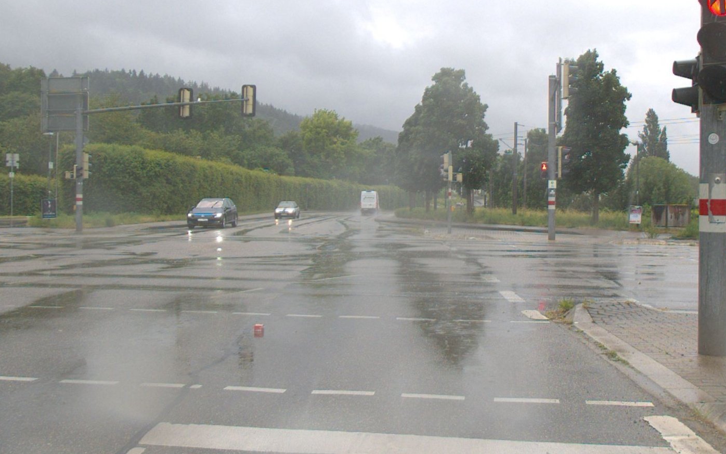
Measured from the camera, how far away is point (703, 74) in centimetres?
765

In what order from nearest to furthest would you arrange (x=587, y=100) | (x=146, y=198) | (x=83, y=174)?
(x=83, y=174), (x=587, y=100), (x=146, y=198)

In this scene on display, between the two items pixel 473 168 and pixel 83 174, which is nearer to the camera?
pixel 83 174

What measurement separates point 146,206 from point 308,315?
42983 millimetres

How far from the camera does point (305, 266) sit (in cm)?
1810

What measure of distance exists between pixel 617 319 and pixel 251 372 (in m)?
5.00

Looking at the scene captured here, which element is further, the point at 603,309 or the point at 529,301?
the point at 529,301

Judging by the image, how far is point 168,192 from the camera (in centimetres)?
5372

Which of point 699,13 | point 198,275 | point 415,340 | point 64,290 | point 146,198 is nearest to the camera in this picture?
point 699,13

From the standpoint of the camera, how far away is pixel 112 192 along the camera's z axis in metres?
49.5

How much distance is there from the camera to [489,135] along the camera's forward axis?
5548 centimetres

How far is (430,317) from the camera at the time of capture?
34.1 ft

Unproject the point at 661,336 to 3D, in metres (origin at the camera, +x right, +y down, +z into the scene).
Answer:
(3.18, 1.11, 8.85)

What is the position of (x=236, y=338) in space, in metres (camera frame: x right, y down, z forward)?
(-1.33, 1.11, 8.94)

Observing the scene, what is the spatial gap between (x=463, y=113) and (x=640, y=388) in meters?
46.8

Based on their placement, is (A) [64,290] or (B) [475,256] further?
(B) [475,256]

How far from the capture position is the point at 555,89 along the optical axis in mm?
31962

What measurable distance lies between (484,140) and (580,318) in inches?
1724

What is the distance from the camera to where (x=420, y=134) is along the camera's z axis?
53.2 meters

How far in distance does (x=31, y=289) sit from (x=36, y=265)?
4862 mm

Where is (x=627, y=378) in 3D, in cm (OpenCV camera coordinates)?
(220, 120, 696)

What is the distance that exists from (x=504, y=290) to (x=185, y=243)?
15.3 m

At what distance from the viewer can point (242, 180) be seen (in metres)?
76.1
